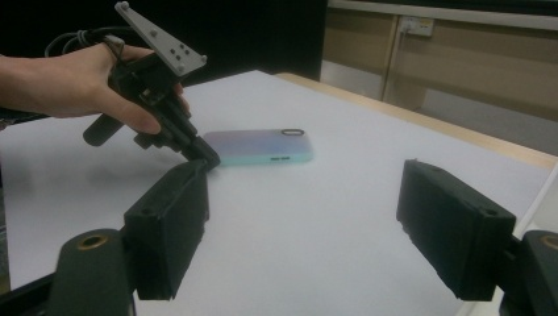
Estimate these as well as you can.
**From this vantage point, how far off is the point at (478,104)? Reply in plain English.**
The distance between the lens and the point at (478,104) is 1.737 m.

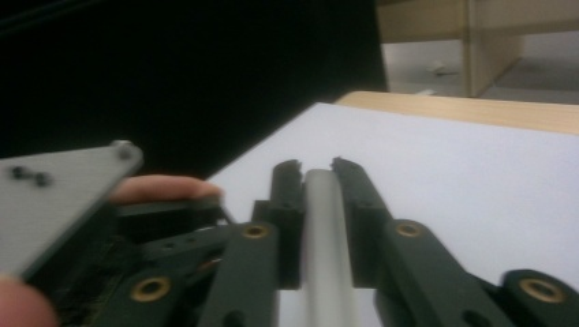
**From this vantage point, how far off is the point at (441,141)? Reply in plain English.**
The distance between the lens and the point at (441,141) is 0.367 m.

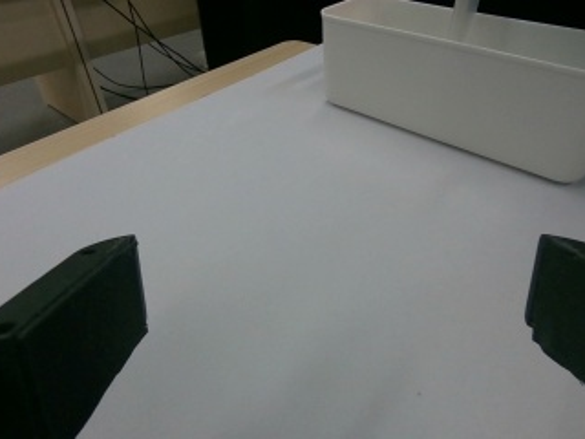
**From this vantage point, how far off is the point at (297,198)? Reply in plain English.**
The distance between the lens and the point at (297,198) is 0.326 m.

